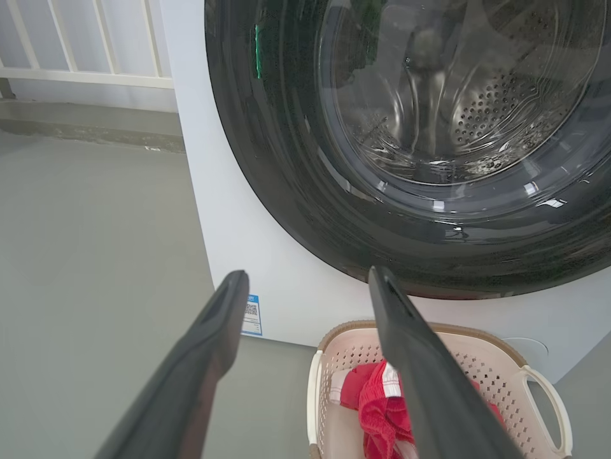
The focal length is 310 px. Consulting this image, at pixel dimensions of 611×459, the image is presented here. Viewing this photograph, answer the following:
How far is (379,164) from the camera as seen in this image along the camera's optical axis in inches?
12.83

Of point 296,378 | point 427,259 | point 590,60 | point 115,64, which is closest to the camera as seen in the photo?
point 590,60

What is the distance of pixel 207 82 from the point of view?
0.278 m

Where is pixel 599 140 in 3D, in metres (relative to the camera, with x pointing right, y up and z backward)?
(0.270, 0.082, -0.262)

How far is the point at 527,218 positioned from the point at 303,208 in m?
0.230

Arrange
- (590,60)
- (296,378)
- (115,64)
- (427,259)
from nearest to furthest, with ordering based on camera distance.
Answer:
(590,60), (427,259), (296,378), (115,64)

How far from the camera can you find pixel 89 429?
1.405ft

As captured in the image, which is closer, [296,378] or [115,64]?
[296,378]

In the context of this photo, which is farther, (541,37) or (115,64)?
(115,64)

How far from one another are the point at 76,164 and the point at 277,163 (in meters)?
0.946

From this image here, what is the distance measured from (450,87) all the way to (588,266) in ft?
0.737

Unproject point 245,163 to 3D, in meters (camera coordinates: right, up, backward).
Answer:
(-0.056, 0.063, -0.296)

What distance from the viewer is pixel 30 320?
55.7 centimetres

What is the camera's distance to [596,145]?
0.870 ft

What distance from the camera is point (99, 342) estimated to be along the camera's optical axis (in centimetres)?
53.3

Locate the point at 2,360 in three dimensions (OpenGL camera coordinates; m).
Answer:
(-0.490, -0.212, -0.497)

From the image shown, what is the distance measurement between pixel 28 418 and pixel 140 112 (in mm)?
897

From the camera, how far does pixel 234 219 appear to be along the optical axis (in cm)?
37.7

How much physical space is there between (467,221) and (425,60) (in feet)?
0.566

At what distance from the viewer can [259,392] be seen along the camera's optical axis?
478mm

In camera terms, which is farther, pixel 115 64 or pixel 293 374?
pixel 115 64

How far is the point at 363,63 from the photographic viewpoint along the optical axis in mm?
273

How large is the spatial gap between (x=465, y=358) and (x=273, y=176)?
1.222 feet
